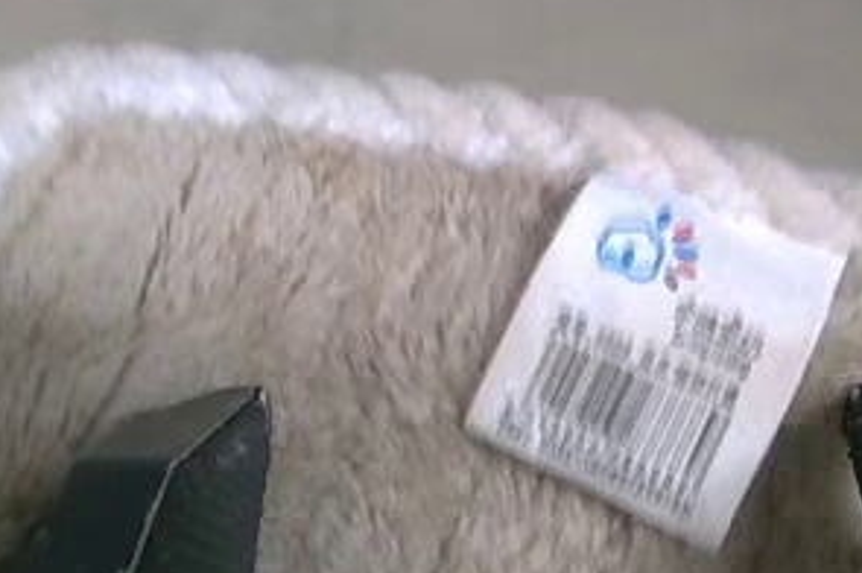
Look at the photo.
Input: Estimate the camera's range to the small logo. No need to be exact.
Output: 11 centimetres
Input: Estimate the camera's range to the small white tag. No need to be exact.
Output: 11 centimetres
